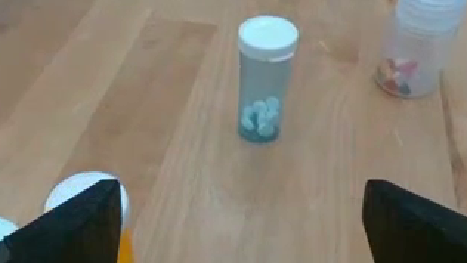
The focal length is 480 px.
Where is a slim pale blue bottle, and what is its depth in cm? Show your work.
Position in the image: (268, 31)
Opposite edges: (240, 79), (288, 79)
Span in the image = 288 - 240 = 48 px
Actual span ≈ 2.2 cm
Depth = focal length × actual span / span in the image = 480 × 2.2 / 48 = 22.0 cm
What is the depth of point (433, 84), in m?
0.27
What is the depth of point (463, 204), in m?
0.22
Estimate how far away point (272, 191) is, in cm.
22.6
